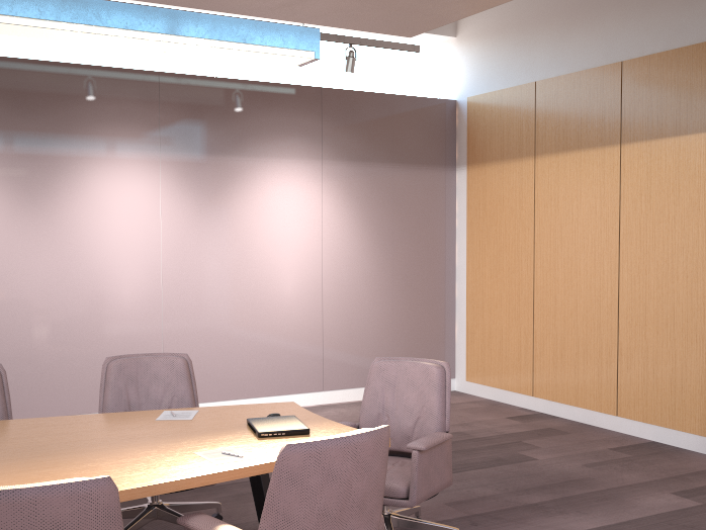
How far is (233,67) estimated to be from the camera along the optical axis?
28.0 feet

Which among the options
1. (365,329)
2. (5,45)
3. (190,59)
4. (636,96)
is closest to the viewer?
(636,96)

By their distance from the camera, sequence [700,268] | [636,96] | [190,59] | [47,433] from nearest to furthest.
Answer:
[47,433], [700,268], [636,96], [190,59]

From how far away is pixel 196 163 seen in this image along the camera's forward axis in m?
8.04

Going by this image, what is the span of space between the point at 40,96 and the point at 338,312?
3.27 meters

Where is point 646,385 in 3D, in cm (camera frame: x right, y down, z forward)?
(234, 96, 702)

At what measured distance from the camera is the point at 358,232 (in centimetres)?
881

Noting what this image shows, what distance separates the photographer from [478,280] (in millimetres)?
9003

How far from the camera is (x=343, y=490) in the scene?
2975 mm

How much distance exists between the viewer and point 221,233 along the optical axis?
26.8ft

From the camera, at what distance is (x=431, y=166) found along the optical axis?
9199 mm

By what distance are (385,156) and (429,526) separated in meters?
5.04

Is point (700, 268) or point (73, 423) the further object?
point (700, 268)

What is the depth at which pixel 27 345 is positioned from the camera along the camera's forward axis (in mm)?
7408

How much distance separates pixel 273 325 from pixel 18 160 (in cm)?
262

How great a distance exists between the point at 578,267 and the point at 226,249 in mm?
3141

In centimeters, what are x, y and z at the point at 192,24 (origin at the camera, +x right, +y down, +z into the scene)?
(-66, -99, 376)

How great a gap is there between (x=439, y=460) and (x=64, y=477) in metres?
1.91

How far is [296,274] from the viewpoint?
8514mm

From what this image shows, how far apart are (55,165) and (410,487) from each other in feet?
15.1

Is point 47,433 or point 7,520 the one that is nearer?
point 7,520

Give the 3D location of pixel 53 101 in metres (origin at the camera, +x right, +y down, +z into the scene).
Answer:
(-2.43, -1.33, 7.46)

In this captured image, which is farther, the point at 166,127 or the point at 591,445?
the point at 166,127
